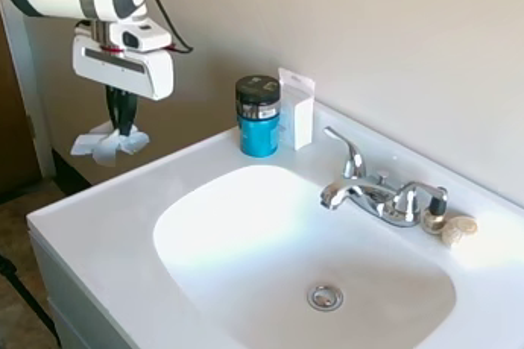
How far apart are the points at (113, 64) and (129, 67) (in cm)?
3.6
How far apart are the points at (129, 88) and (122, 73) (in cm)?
2.7
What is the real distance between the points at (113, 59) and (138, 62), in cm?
5.9
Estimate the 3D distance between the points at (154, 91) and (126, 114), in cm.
10.0
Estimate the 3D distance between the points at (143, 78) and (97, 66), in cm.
10.5
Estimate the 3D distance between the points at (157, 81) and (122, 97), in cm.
10.2
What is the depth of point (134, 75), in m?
0.960
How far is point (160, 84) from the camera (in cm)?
94.5
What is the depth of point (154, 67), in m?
0.928
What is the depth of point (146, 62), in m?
0.927
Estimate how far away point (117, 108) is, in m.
1.019
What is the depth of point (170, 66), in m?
0.958
